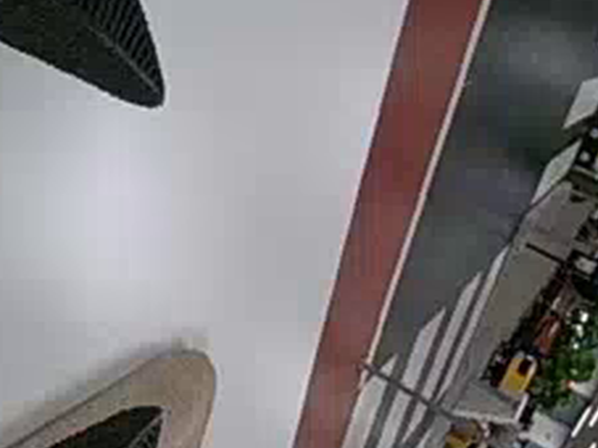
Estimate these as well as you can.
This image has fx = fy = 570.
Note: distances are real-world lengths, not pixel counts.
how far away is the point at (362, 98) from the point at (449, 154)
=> 9.7 feet
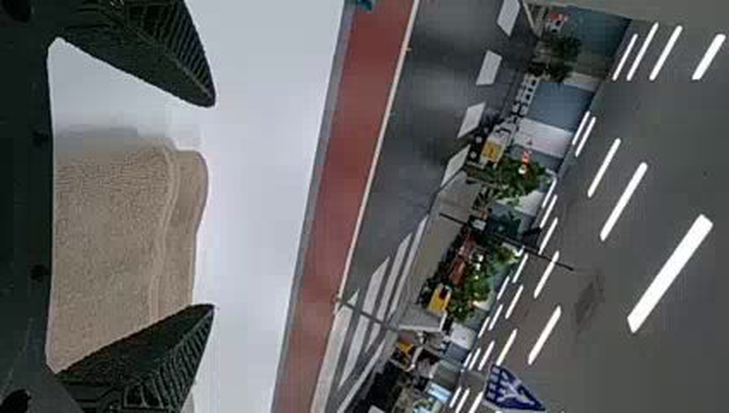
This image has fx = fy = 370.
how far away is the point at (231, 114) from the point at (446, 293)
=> 30.9 feet
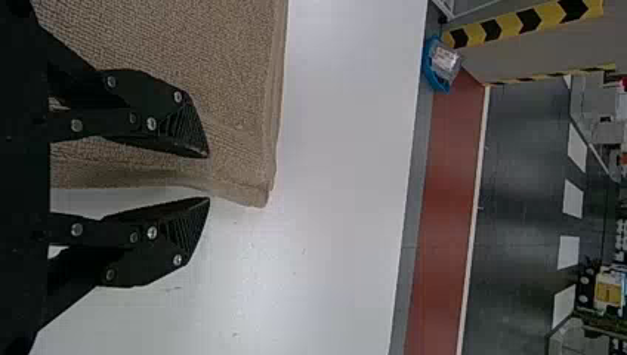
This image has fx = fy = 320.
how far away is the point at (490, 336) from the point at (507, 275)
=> 2.3 feet
